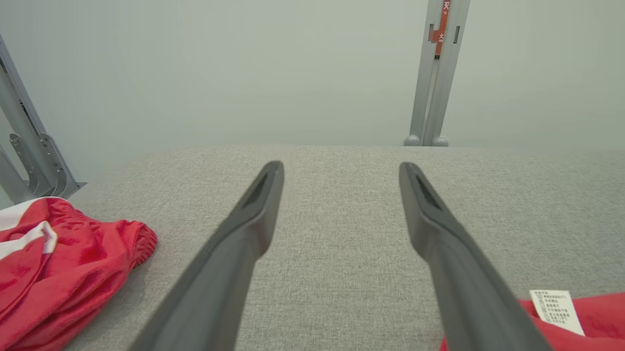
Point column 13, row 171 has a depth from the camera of seventy-three centimetres.
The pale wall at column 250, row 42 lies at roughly sixty-two centimetres from the camera.
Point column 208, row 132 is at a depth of seventy-six centimetres.
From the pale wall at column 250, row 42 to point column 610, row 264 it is sixty-seven centimetres.
